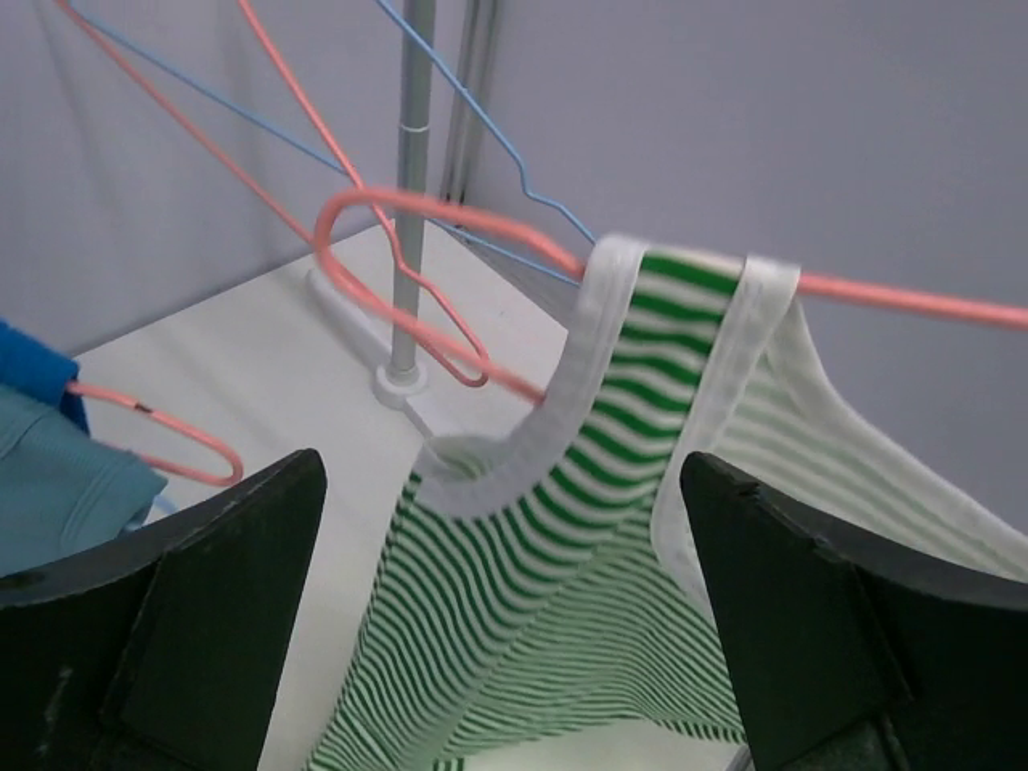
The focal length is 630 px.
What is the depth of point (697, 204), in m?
0.68
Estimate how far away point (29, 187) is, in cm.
50.3
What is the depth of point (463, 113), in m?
0.83
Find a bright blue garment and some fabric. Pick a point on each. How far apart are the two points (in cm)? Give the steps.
Bright blue garment: pixel (34, 370), depth: about 23.0 cm
Fabric: pixel (73, 490), depth: about 24.5 cm
Difference across the image: about 4.7 cm
Depth difference = 24.5 - 23.0 = 1.5 cm
Distance = sqrt(difference across the image^2 + depth difference^2) = sqrt(4.7^2 + 1.5^2) = 4.9 cm
